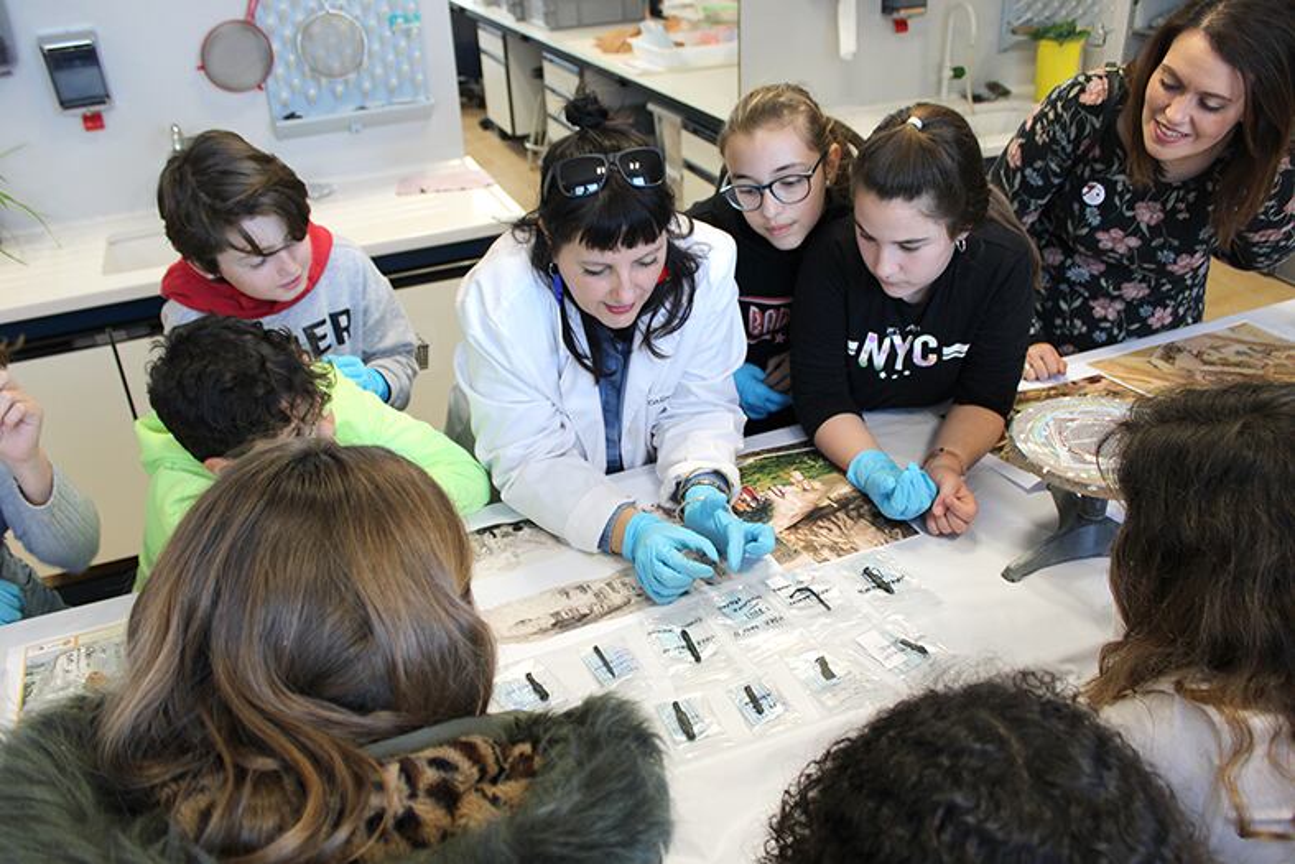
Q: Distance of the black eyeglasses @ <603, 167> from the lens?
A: 1.66 meters.
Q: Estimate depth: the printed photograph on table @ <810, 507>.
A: 1.82 meters.
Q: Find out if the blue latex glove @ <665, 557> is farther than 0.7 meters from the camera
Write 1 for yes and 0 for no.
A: 1
